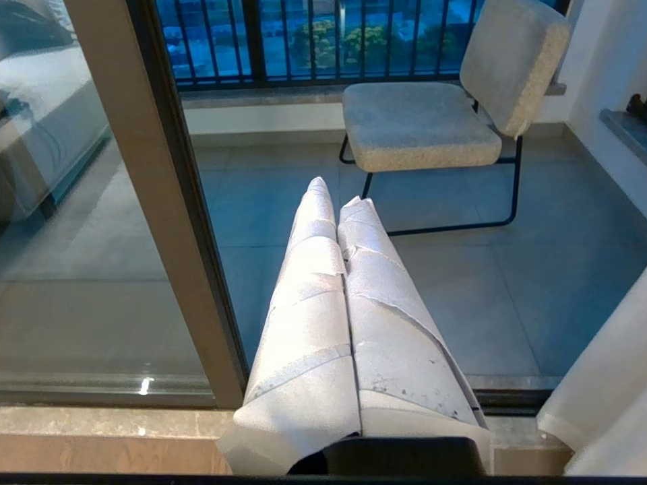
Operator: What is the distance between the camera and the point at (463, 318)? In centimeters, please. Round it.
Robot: 129cm
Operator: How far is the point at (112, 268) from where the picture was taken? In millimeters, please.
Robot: 811mm
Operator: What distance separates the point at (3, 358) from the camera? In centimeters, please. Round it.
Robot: 109cm
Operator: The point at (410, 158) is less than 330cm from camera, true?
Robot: yes
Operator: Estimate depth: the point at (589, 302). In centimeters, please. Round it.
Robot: 130cm
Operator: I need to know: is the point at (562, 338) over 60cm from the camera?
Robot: yes
